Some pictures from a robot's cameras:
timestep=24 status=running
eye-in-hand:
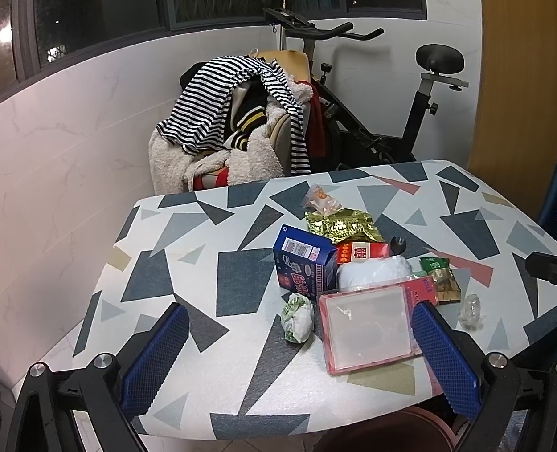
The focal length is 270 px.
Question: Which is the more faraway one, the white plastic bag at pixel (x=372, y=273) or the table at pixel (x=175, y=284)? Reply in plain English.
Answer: Of the white plastic bag at pixel (x=372, y=273) and the table at pixel (x=175, y=284), the more remote from the camera is the table.

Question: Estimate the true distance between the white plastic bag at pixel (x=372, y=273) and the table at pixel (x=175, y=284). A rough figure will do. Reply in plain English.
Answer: The table at pixel (x=175, y=284) lies at a distance from the white plastic bag at pixel (x=372, y=273) of about 324 mm.

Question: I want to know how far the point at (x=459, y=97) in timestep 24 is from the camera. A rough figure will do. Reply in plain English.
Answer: The point at (x=459, y=97) in timestep 24 sits 985 mm from the camera.

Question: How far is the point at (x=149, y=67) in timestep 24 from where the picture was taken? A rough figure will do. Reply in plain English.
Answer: The point at (x=149, y=67) in timestep 24 has a depth from the camera of 927 mm.

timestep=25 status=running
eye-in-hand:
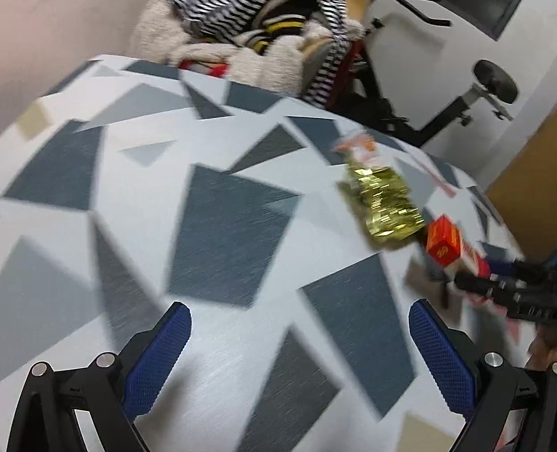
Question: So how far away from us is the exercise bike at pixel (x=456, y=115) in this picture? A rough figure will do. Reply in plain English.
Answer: Along the camera's viewing axis, the exercise bike at pixel (x=456, y=115) is 796 mm out.

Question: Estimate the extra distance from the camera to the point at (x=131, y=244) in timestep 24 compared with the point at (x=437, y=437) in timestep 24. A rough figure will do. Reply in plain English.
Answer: Behind the point at (x=437, y=437) in timestep 24, at a greater camera distance, sits the point at (x=131, y=244) in timestep 24, by 239 mm.

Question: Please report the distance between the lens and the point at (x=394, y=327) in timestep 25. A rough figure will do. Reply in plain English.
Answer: Looking through the camera, the point at (x=394, y=327) in timestep 25 is about 219 mm away.

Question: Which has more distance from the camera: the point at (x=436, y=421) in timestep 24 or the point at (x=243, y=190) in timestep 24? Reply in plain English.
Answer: Out of the point at (x=243, y=190) in timestep 24 and the point at (x=436, y=421) in timestep 24, the one further from the camera is the point at (x=243, y=190) in timestep 24.

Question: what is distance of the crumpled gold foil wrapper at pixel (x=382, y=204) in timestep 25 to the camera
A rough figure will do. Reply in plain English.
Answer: Judging by eye, the crumpled gold foil wrapper at pixel (x=382, y=204) in timestep 25 is 281 mm from the camera.

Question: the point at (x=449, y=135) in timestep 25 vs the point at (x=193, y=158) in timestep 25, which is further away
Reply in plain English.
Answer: Measured from the camera, the farther of the point at (x=449, y=135) in timestep 25 and the point at (x=193, y=158) in timestep 25 is the point at (x=449, y=135) in timestep 25.

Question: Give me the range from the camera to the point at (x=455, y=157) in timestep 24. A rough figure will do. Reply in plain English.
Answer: The camera is separated from the point at (x=455, y=157) in timestep 24 by 1162 mm.

